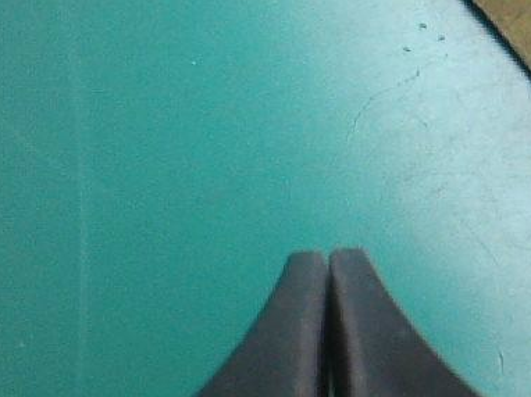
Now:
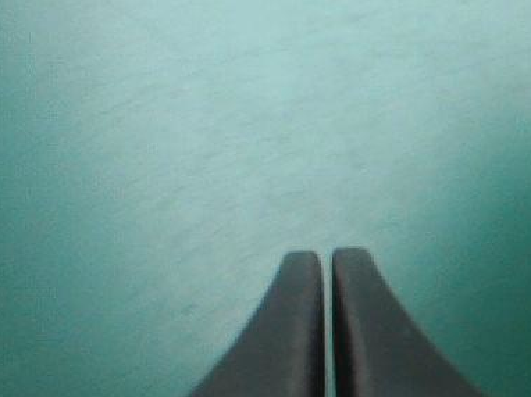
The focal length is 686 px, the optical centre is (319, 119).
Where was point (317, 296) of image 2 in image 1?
on the gripper
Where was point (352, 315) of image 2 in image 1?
on the gripper
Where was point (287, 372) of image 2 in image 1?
on the gripper
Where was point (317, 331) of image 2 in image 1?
on the gripper
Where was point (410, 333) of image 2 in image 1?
on the gripper
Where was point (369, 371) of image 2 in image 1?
on the gripper
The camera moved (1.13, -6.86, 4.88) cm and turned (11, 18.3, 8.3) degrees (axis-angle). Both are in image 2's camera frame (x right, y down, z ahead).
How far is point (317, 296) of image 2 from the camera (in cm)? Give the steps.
Match in image 1: it moves with the camera, so can't triangulate
Depth: about 9.9 cm
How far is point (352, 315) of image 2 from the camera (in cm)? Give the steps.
Match in image 1: it moves with the camera, so can't triangulate
Depth: about 9.2 cm
